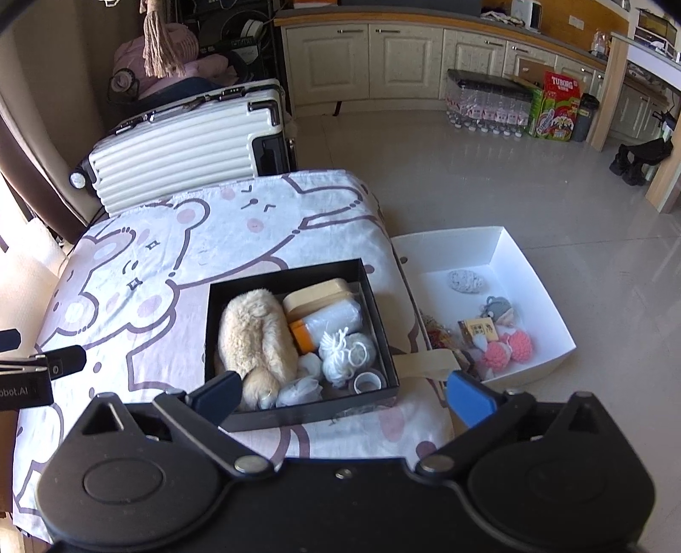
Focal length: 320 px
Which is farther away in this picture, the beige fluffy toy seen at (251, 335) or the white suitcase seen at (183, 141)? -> white suitcase
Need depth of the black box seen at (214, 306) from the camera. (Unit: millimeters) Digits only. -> 371
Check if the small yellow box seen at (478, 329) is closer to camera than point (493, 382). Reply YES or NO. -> NO
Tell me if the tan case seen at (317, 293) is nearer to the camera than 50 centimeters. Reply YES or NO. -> YES
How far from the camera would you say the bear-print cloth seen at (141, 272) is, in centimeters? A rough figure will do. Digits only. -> 50
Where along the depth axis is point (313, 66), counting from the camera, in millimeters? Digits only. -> 1124
